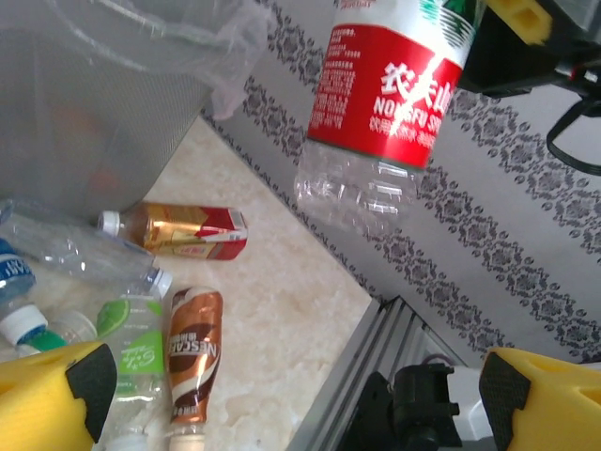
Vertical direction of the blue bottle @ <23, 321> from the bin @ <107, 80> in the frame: down
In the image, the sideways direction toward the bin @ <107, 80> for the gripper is left.
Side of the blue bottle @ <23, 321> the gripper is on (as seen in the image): right
